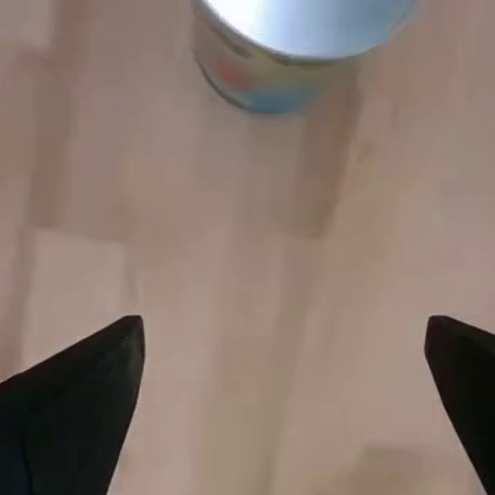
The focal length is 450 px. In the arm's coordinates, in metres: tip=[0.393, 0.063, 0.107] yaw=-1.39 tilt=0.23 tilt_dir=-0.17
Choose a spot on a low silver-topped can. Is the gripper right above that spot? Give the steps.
Low silver-topped can: at (276, 46)
Going straight down, the gripper lands at: (253, 261)
Offset right in the image ≈ -0.004 m
Offset up in the image ≈ 0.068 m
Image right, in the arm's axes = (cos(yaw), sin(yaw)) = (cos(-1.39), sin(-1.39)) = (0.180, -0.984)
Image up, in the arm's axes = (-sin(yaw), cos(yaw)) = (0.984, 0.180)
Move = offset right · image right + offset up · image up = -0.004 · (0.180, -0.984) + 0.068 · (0.984, 0.180) = (0.066, 0.016) m
New position = tip + move = (0.393, 0.063) + (0.066, 0.016) = (0.459, 0.079) m
Length of the move = √(0.066² + 0.016²) = 0.068 m
Lined up (within 0.02 m)? 0.068 ≥ 0.02, so no
